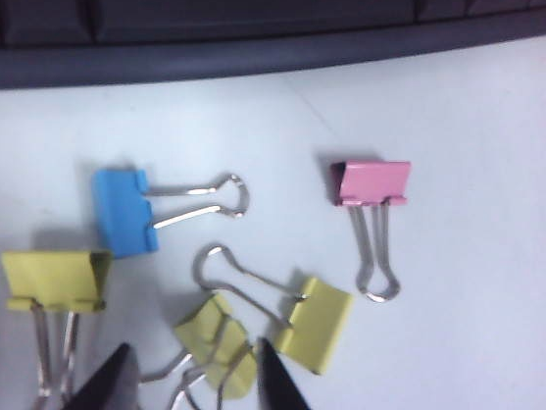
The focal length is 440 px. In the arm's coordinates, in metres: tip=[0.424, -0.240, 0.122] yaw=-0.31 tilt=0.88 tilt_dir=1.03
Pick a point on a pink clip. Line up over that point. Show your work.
Pink clip: pixel (366, 183)
Spot straight below the gripper: (170, 348)
Offset right in the picture ≈ 0.062 m
Offset up in the picture ≈ 0.055 m
Picture right, in the arm's axes = (cos(yaw), sin(yaw)) = (cos(-0.31), sin(-0.31)) = (0.952, -0.305)
Picture up, in the arm's axes = (-sin(yaw), cos(yaw)) = (0.305, 0.952)
Move = offset right × picture right + offset up × picture up = 0.062 × (0.952, -0.305) + 0.055 × (0.305, 0.952) = (0.076, 0.033) m
Target = tip + move = (0.424, -0.240) + (0.076, 0.033) = (0.500, -0.207) m
Length of the move = √(0.076² + 0.033²) = 0.083 m
Lined up already (within 0.02 m)? 0.083 ≥ 0.02, so no
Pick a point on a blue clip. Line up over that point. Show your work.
Blue clip: pixel (128, 228)
Spot straight below the gripper: (170, 348)
Offset right in the picture ≈ -0.015 m
Offset up in the picture ≈ 0.032 m
Picture right, in the arm's axes = (cos(yaw), sin(yaw)) = (cos(-0.31), sin(-0.31)) = (0.952, -0.305)
Picture up, in the arm's axes = (-sin(yaw), cos(yaw)) = (0.305, 0.952)
Move = offset right × picture right + offset up × picture up = -0.015 × (0.952, -0.305) + 0.032 × (0.305, 0.952) = (-0.005, 0.035) m
Target = tip + move = (0.424, -0.240) + (-0.005, 0.035) = (0.419, -0.205) m
Length of the move = √((-0.005)² + 0.035²) = 0.035 m
Lined up already (within 0.02 m)? 0.035 ≥ 0.02, so no
